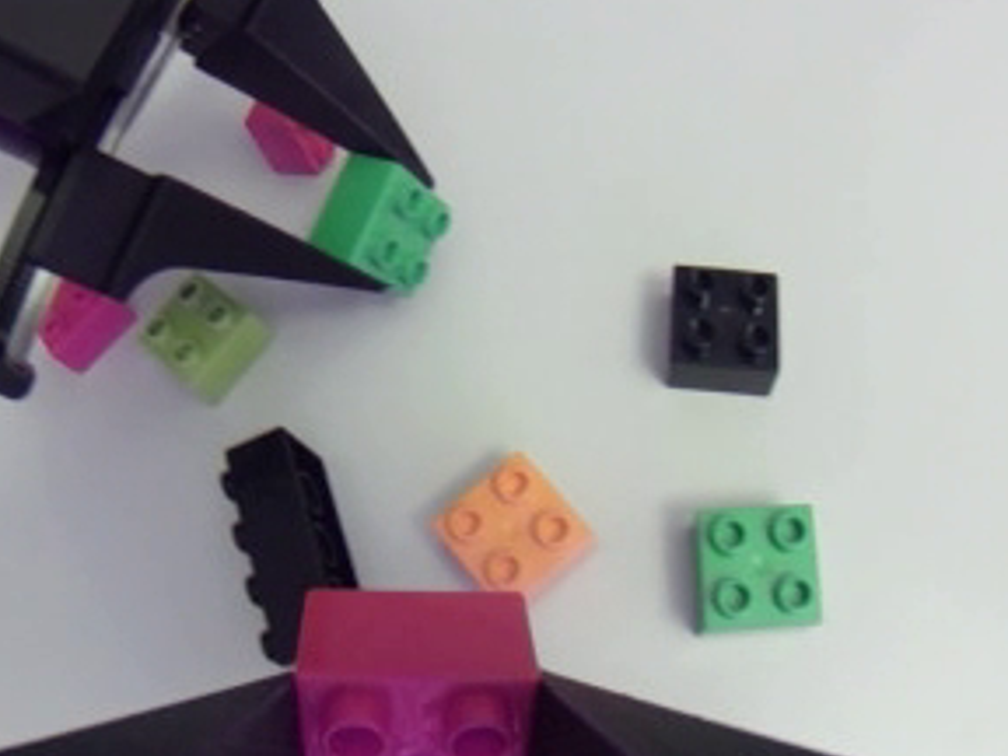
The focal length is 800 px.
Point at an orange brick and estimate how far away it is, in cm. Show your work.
Location: (509, 526)
Opposite edges: (476, 487), (552, 579)
Size in pixels = √((552 − 476)² + (579 − 487)²) = 119 px
Physical size ≈ 3.2 cm
Depth = focal length × physical size / size in pixels = 800 × 3.2 / 119 = 21.5 cm
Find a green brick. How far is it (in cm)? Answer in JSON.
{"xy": [757, 540], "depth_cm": 19.1}
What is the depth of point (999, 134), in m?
0.22
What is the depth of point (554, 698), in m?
0.09
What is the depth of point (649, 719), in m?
0.08
